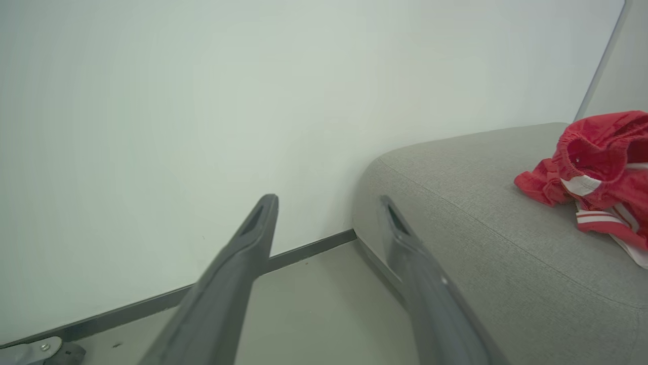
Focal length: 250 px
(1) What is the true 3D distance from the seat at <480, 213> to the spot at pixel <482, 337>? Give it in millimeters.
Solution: 406
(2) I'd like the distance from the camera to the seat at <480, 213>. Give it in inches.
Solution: 15.9
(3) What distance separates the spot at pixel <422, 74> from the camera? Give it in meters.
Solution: 0.621
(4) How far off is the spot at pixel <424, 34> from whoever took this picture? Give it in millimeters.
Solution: 563
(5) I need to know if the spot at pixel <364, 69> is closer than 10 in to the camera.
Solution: Nope.
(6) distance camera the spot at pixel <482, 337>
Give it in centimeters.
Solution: 6.1
